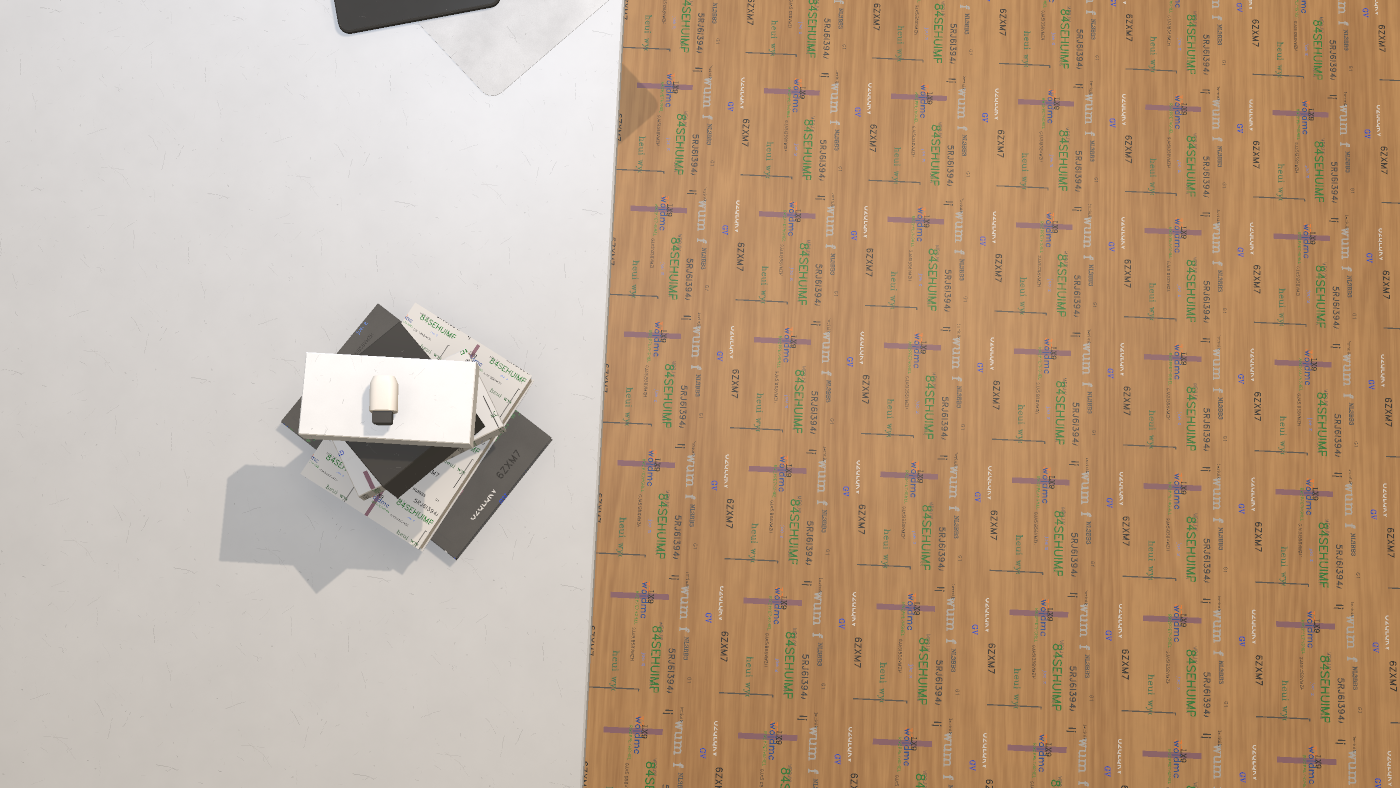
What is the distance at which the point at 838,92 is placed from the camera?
2653 mm

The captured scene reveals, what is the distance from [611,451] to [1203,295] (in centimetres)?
82.8

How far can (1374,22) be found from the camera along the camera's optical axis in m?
2.672

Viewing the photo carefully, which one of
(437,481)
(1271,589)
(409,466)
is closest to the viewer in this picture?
(409,466)

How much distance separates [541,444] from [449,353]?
119mm

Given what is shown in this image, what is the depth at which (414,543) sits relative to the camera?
1.739 metres

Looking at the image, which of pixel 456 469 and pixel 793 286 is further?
pixel 793 286

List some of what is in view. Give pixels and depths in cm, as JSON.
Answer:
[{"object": "plug", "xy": [383, 399], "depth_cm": 159.8}]

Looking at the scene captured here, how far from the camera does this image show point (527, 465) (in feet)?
5.831

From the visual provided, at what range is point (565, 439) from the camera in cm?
179.5

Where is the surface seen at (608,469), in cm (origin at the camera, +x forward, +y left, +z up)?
(256.2, 12.2, -10.1)

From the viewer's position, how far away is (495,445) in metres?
1.780

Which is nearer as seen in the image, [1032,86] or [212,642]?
[212,642]

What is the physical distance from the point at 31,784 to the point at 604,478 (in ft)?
3.212

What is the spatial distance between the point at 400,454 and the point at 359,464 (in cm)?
9.7

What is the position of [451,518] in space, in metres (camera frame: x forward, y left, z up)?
(1.769, 0.229, -0.115)

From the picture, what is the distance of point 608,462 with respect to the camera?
2564mm

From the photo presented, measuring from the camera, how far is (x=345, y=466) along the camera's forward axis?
67.73 inches
